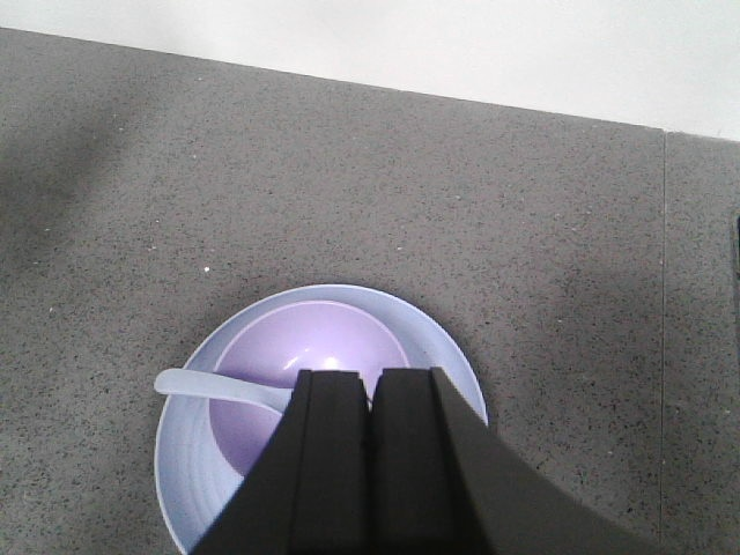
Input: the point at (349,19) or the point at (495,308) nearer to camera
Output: the point at (495,308)
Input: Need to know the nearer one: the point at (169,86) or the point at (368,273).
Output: the point at (368,273)
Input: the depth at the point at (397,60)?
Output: approx. 611 mm
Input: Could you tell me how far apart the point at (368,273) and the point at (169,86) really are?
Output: approx. 354 mm
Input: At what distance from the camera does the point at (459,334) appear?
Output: approx. 451 mm
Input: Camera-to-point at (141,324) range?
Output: approx. 469 mm
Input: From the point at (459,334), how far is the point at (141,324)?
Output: approx. 257 mm
